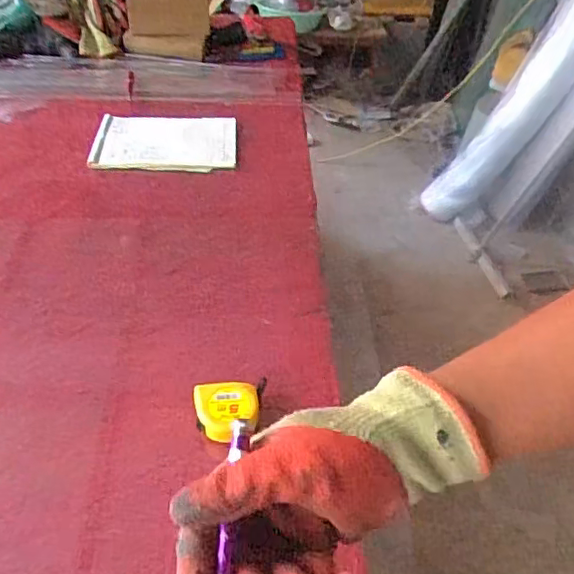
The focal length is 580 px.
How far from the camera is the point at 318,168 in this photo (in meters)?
2.700

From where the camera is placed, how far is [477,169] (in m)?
2.252

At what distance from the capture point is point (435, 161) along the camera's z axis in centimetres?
272.1

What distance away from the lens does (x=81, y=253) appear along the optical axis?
0.893 meters

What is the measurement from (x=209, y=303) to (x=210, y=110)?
23.38 inches

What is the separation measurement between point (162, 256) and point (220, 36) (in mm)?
837

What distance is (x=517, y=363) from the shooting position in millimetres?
384

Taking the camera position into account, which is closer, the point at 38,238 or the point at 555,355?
the point at 555,355

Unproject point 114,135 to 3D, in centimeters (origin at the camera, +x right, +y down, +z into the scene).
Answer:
(-33.8, -29.7, 113.4)

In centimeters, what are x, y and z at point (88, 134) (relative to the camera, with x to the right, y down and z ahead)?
(-39.9, -30.6, 116.1)

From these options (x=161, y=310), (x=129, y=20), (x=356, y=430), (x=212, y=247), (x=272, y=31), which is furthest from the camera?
(x=272, y=31)

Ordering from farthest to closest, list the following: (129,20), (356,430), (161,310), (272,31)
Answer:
(272,31)
(129,20)
(161,310)
(356,430)

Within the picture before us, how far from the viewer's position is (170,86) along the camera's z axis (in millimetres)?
1311

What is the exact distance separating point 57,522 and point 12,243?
19.10 inches

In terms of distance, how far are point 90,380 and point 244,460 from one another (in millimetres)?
422

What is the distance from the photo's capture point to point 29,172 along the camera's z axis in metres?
1.055

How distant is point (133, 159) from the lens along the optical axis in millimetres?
1078

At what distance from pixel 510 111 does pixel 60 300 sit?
1902mm

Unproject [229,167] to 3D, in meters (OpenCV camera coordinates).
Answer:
(-0.107, -0.223, 1.081)

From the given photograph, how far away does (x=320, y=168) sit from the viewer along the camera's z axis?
105.50 inches

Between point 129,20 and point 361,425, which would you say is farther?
point 129,20

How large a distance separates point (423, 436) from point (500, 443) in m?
0.064

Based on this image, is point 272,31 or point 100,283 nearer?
point 100,283
